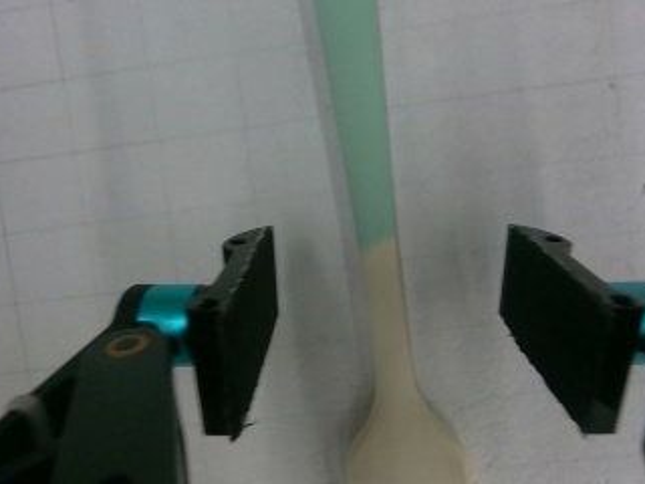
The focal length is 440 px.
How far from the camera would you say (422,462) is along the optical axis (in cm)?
11.7

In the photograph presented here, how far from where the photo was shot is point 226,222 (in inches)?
4.68

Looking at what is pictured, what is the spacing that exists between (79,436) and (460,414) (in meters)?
0.095

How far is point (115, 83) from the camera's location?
119 mm

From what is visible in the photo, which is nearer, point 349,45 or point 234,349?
point 234,349

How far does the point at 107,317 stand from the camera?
0.408 feet

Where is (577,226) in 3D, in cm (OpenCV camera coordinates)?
(6.6, -0.4, 10.9)

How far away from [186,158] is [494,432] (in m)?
0.110

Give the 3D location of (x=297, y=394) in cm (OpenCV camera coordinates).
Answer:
(-0.7, 4.2, 12.0)

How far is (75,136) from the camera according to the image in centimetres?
12.2

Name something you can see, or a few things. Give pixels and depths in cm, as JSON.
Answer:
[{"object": "utensil", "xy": [361, 122], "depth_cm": 11.3}]

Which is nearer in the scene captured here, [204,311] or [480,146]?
[204,311]

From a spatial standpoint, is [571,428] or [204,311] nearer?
[204,311]

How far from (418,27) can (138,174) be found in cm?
8.3

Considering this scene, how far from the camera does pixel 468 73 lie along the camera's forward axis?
4.30 inches

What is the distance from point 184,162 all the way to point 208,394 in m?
0.070

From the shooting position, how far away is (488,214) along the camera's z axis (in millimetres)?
111

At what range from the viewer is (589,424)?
6.4 cm
